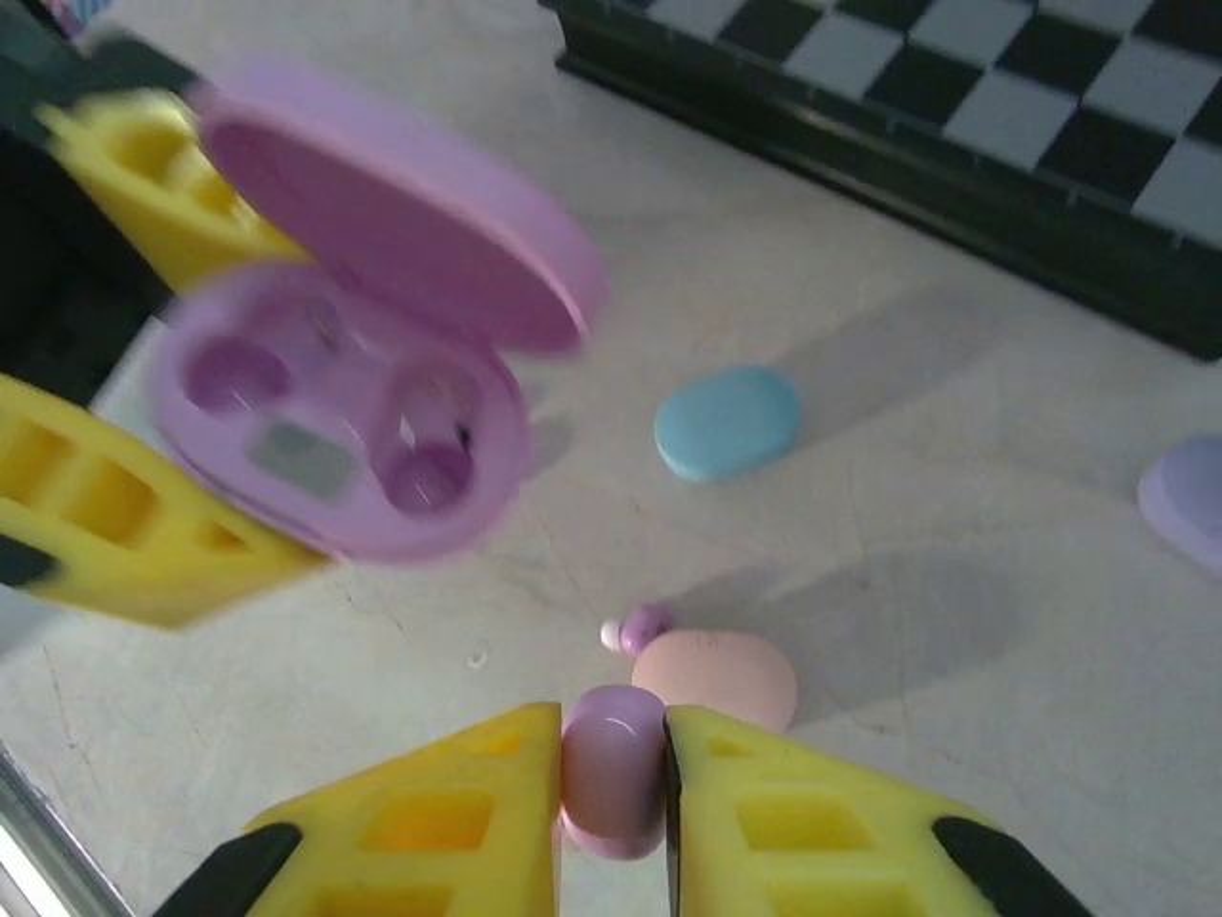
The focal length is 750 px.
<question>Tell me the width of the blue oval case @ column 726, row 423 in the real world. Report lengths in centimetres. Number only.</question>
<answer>4.2</answer>
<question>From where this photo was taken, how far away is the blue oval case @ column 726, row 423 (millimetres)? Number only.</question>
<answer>304</answer>
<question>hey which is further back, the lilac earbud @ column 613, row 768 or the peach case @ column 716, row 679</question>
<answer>peach case</answer>
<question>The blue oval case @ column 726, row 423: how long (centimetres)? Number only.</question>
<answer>6.1</answer>
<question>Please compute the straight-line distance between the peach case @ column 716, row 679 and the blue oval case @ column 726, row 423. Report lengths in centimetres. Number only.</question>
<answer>10.0</answer>
